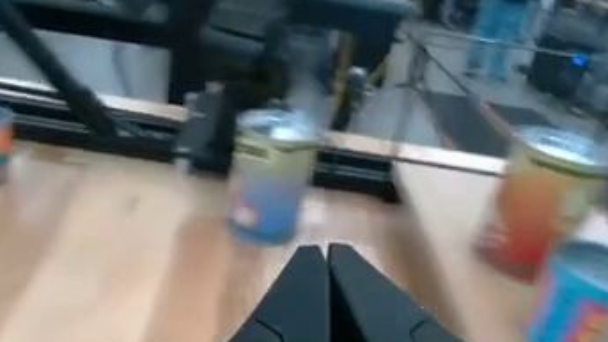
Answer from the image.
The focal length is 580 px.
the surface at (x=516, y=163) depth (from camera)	0.423 m
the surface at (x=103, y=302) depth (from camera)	0.389 m
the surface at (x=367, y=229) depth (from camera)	0.561 m
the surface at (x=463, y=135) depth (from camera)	3.295 m
